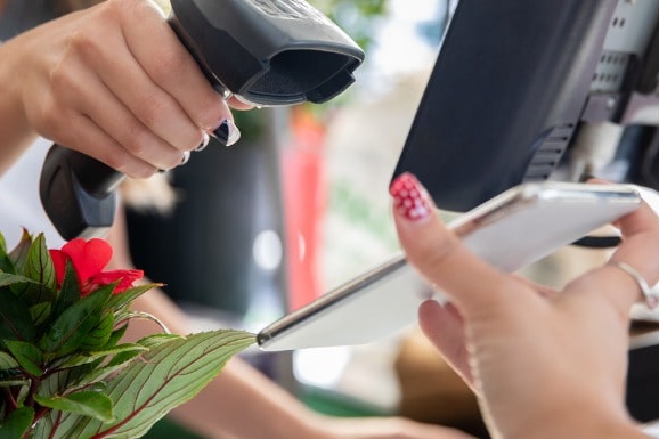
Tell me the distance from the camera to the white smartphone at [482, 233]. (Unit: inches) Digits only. 16.9
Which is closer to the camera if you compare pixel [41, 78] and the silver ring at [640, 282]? silver ring at [640, 282]
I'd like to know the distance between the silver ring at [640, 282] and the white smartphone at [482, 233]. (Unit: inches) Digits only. 2.6
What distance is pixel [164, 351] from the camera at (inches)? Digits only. 18.3
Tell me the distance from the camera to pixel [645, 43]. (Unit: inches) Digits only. 23.0
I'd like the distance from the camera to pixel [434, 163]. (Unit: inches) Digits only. 21.3
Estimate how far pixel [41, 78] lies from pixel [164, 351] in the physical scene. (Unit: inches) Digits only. 5.6
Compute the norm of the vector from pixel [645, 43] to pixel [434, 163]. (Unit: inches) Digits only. 4.6
